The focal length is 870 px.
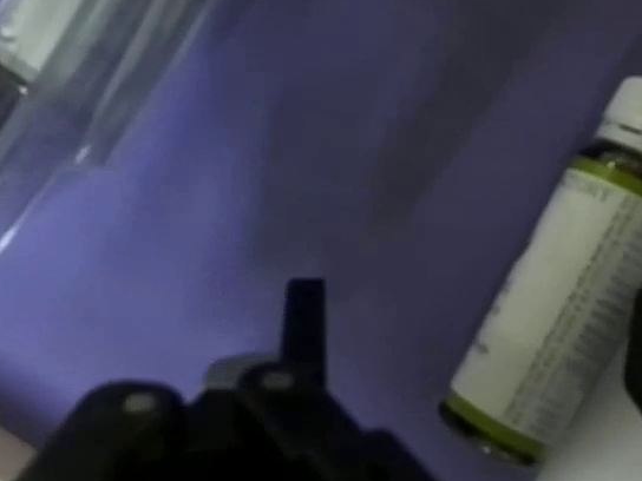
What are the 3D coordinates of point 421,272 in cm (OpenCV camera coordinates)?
(2.2, 0.7, 18.9)

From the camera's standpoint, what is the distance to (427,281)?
7.43 inches

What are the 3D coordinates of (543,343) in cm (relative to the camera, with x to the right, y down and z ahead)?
(4.1, 1.9, 16.1)

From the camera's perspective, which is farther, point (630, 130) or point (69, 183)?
point (69, 183)

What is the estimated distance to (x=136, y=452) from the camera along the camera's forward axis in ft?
0.347

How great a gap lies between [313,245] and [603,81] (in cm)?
7.1

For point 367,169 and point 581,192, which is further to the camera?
point 367,169

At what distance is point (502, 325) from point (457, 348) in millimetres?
24

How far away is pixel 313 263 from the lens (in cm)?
19.1

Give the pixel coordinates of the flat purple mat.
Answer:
(225, 196)

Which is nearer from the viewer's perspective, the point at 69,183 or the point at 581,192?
the point at 581,192

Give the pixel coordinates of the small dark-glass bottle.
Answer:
(580, 275)

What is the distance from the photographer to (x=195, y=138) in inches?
7.61

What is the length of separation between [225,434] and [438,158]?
9.1cm

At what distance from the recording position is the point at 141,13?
0.583 feet

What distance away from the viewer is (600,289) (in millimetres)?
159

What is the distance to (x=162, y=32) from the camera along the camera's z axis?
18.4 centimetres

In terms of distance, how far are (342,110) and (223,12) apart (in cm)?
3.4

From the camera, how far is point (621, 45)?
7.20 inches
